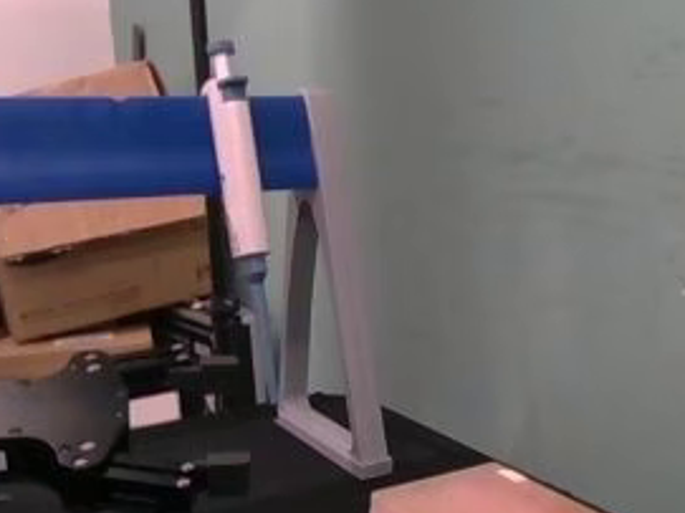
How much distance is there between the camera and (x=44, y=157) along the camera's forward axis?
651 mm

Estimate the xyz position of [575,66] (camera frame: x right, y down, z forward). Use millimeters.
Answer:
(239, -195, 1012)

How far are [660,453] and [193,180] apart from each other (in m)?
0.546

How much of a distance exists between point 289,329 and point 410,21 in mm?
627

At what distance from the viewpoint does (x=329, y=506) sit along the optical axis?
649 mm

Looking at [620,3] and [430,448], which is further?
[620,3]

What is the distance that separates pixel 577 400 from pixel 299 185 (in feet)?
1.611

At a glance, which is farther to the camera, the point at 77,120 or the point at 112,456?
the point at 77,120

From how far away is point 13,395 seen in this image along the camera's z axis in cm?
45.3

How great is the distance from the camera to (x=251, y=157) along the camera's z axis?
2.241 feet

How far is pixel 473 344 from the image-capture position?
49.44 inches

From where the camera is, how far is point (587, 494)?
3.496 feet

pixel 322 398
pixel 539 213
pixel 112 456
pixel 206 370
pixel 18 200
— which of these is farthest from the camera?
pixel 539 213

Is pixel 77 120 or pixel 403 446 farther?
pixel 403 446

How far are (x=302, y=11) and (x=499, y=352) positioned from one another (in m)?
0.697

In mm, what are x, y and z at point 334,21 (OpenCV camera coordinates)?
(-7, -347, 1514)

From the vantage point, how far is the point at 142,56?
2.561 metres

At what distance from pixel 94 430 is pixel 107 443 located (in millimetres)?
11

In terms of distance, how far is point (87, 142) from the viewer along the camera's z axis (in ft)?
2.179

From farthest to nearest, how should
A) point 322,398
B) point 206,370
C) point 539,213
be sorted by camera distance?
point 539,213 > point 322,398 > point 206,370

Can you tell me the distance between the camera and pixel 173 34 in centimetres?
233.6

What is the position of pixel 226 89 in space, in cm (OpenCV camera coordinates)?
(-7.4, -10.9, 67.7)

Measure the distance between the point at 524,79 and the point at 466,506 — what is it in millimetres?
688
